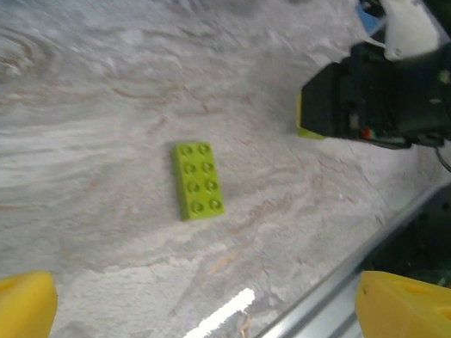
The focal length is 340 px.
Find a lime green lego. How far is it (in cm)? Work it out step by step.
Pixel: (200, 199)
Edges: (191, 142), (203, 218)
Apparent size = √((203 − 191)² + (218 − 142)²) = 77 px
Real size ≈ 6.4 cm
Distance from the camera = focal length × real size / apparent size = 340 × 6.4 / 77 = 28.3 cm
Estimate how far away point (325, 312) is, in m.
0.309
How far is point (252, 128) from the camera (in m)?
0.340
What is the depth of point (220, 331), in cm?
26.6
